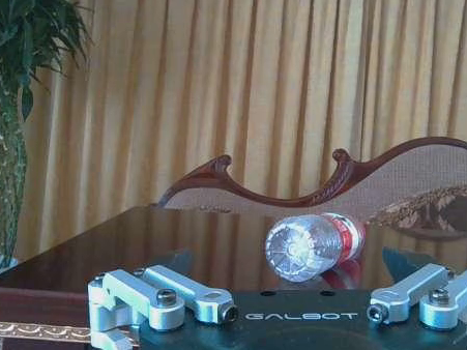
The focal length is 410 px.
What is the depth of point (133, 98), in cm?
246.9
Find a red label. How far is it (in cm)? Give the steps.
Pixel: (347, 238)
Endpoints: (339, 214), (352, 256)
Size in pixels = √((352 − 339)² + (256 − 214)²) = 44 px
Actual size ≈ 5.3 cm
Depth = focal length × actual size / size in pixels = 410 × 5.3 / 44 = 49.4 cm
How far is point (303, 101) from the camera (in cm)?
252.5
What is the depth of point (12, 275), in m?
0.355
